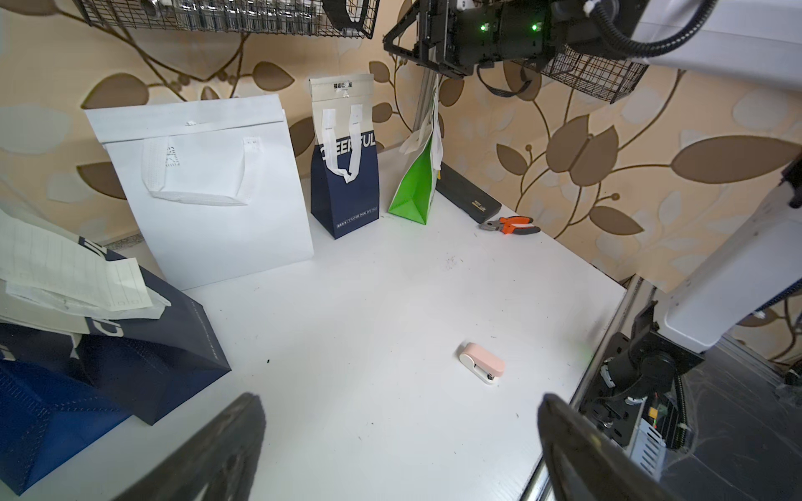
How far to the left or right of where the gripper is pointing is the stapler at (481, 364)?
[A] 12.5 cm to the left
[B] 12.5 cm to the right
[B] 12.5 cm to the right
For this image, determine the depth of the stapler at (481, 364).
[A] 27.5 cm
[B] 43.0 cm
[B] 43.0 cm
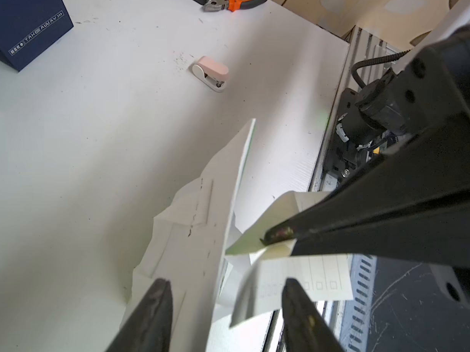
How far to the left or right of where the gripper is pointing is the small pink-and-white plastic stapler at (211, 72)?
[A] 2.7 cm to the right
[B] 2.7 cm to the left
[B] 2.7 cm to the left
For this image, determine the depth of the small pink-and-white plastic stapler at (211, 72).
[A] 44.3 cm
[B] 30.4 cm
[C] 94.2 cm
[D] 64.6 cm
[A] 44.3 cm
